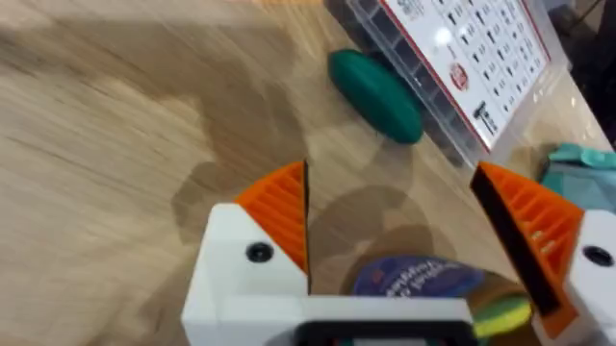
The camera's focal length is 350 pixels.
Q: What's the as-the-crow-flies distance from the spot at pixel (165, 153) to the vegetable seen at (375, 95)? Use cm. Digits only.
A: 14.2
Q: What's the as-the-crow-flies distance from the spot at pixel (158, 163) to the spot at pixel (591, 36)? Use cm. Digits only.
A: 240.9
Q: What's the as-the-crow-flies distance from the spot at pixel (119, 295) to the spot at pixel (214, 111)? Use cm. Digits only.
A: 12.6
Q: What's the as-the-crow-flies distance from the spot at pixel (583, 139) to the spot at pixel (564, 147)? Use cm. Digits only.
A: 6.1
